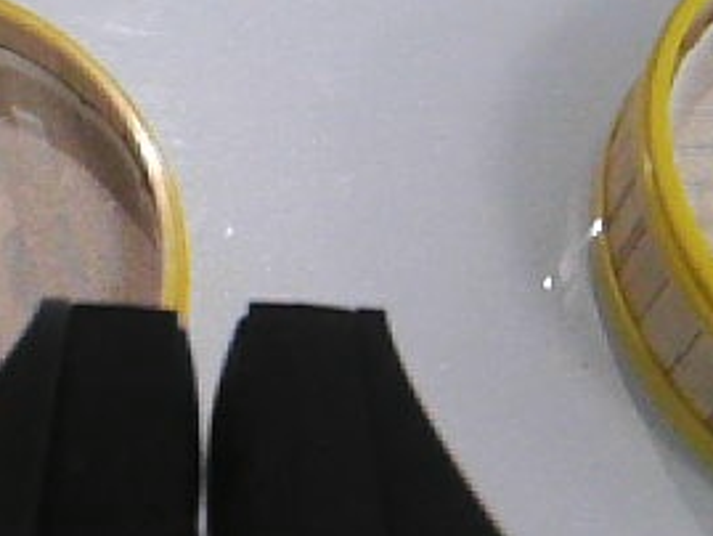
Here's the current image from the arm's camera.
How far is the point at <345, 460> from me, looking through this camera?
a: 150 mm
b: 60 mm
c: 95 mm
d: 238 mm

c

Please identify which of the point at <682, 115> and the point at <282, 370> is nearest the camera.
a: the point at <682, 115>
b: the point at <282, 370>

b

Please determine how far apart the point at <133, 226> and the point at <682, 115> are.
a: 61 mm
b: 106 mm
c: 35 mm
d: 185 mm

d

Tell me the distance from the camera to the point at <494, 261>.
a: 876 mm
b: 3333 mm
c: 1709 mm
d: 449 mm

d

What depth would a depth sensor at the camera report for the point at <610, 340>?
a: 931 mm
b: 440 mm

b

